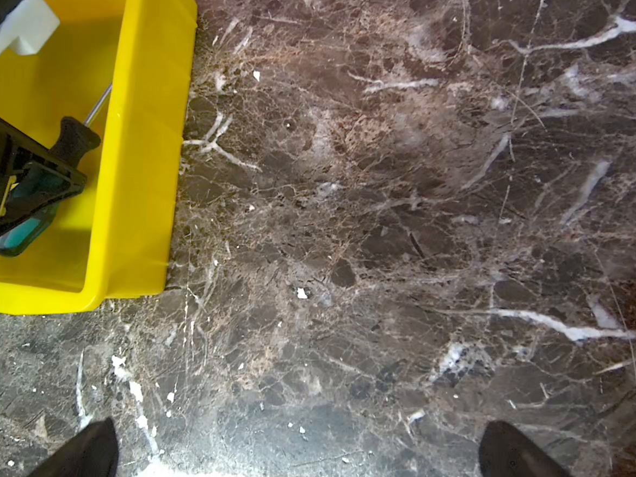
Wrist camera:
Question: Which one is more in the foreground, the spot at column 483, row 330 or the spot at column 253, row 174? Answer in a sentence.
Answer: Between the spot at column 483, row 330 and the spot at column 253, row 174, the lens is nearest to the spot at column 483, row 330.

Question: Camera distance of the spot at column 127, row 34? Answer in a sentence.
Answer: The distance from the camera to the spot at column 127, row 34 is 0.205 metres.

Question: Determine the distance from the spot at column 483, row 330 to the spot at column 216, row 419. Answer in a sentence.
Answer: The actual distance between the spot at column 483, row 330 and the spot at column 216, row 419 is close to 0.176 metres.

Question: Between the spot at column 524, row 254 and the spot at column 7, row 220, what's the distance? Answer in a sentence.
Answer: As the crow flies, the spot at column 524, row 254 to the spot at column 7, row 220 is 0.312 metres.

Question: what is distance of the spot at column 216, row 419 to the camera
Answer in a sentence.
Answer: The spot at column 216, row 419 appears at a camera distance of 0.243 metres.

